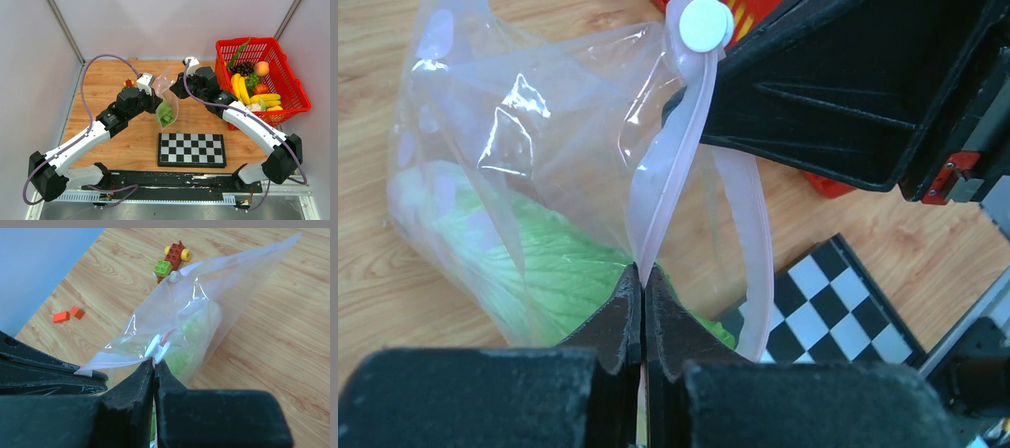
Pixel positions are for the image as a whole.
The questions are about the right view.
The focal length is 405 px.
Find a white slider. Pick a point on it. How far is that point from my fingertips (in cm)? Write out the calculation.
Where the fingertips would meet: at (643, 275), depth: about 14.9 cm
White slider: at (705, 24), depth: about 12.7 cm
Ahead = object depth - fingertip depth = 12.7 - 14.9 = -2.2 cm
Right of the fingertips: about 2.0 cm
Down from the fingertips: about -8.2 cm
Straight-line distance = sqrt(ahead^2 + right^2 + down^2) = sqrt((-2.2)^2 + 2.0^2 + (-8.2)^2) = 8.7 cm
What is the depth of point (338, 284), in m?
0.331
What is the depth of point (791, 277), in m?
0.409
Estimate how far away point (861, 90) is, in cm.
12.3
